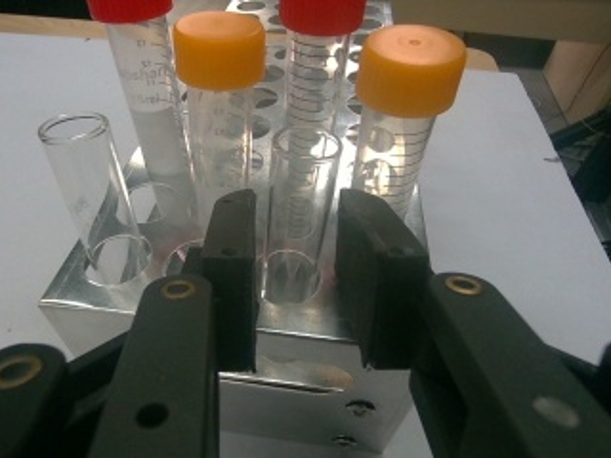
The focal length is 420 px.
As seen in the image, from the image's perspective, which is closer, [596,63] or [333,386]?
[333,386]

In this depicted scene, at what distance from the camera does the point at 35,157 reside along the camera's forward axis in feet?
0.843

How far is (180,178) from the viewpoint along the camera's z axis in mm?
137

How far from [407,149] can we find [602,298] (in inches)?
6.70

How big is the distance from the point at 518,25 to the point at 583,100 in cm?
39.8

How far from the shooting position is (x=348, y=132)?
0.158 meters

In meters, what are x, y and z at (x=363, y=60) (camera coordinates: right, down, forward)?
(0.012, -0.035, 0.088)

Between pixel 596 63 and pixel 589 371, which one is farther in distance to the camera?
pixel 596 63

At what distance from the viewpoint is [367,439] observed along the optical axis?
0.143m

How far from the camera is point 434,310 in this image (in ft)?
0.238

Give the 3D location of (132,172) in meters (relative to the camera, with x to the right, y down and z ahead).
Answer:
(-0.060, -0.020, 0.140)

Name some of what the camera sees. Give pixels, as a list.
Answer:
- uncapped glass tube (302, 182)

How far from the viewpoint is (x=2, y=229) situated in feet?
0.694

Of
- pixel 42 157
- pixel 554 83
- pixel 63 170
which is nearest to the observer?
pixel 63 170

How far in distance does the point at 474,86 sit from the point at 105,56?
325 millimetres

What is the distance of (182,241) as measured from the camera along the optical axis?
11.8 centimetres

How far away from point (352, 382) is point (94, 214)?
0.264 ft

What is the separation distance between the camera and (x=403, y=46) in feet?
0.279
